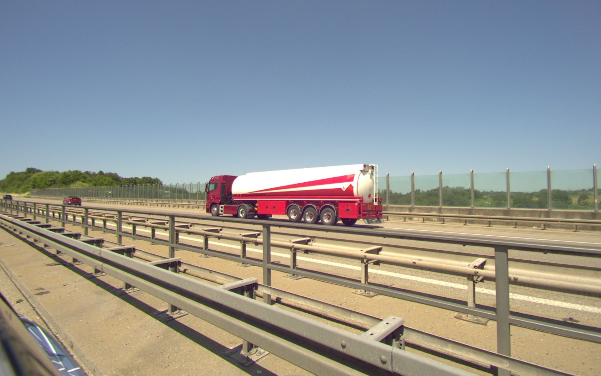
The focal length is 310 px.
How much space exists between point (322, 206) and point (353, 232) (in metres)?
3.26

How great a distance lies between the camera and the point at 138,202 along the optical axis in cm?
5601

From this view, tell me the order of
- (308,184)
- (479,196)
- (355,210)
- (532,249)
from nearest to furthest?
(532,249), (355,210), (308,184), (479,196)

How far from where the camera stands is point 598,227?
16526 mm

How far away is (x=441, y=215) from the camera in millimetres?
20649

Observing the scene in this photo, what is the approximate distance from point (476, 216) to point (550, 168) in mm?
4717

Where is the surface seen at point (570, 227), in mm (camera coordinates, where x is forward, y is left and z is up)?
(17278, -15209, -2207)

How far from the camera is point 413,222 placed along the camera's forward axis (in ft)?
54.5

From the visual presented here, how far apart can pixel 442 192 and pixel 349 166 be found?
8.72 m

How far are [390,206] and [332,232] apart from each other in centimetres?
311

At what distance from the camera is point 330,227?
1815cm

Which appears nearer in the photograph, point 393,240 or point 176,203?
point 393,240

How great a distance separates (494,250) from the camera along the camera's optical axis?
31.7ft

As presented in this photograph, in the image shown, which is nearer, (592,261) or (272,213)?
(592,261)

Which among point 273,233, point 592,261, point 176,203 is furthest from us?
point 176,203

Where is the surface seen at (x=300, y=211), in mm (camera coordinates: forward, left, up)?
(19064, -300, -1429)

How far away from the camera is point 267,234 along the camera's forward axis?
1332 cm

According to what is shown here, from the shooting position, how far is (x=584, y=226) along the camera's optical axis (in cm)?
1691

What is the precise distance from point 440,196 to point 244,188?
1419cm

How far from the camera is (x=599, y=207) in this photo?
16555mm

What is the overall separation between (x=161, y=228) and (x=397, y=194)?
11.6 m

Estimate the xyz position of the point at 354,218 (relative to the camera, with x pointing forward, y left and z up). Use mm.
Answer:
(16701, -3147, -1648)

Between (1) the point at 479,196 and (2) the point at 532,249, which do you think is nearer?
(2) the point at 532,249
